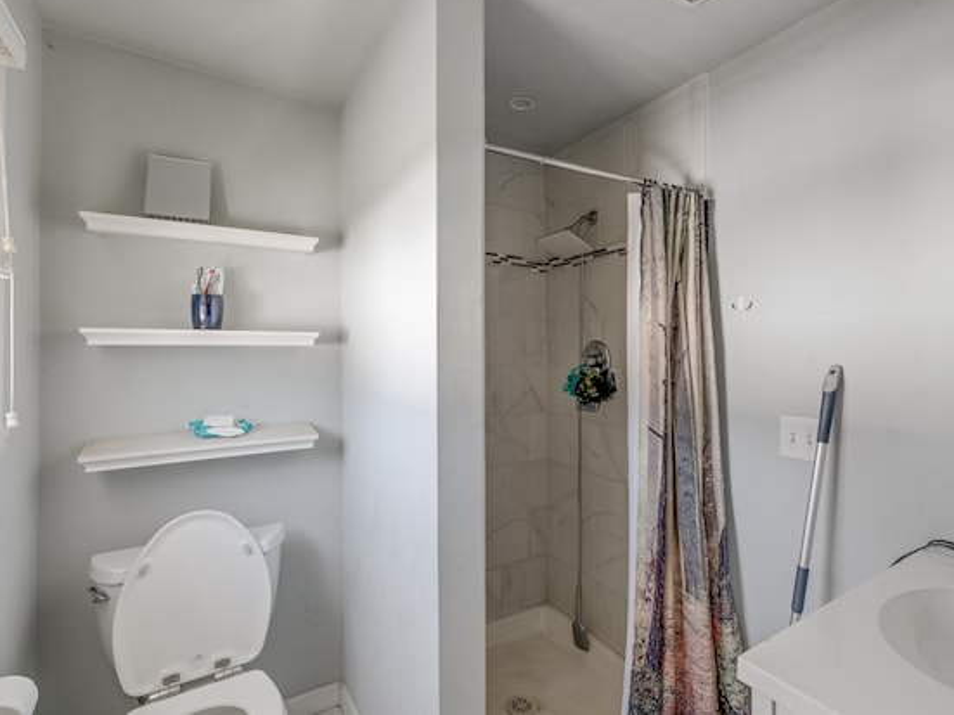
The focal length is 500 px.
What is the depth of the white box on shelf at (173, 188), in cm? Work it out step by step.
Edges: (144, 188), (212, 188)
Physical size: about 22.9 cm
Apparent size = 212 - 144 = 68 px
Depth = focal length * physical size / apparent size = 500 * 22.9 / 68 = 168.4 cm
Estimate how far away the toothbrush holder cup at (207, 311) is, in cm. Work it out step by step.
Edges: (207, 293), (207, 329)
Physical size: about 12.2 cm
Apparent size = 329 - 293 = 36 px
Depth = focal length * physical size / apparent size = 500 * 12.2 / 36 = 169.4 cm
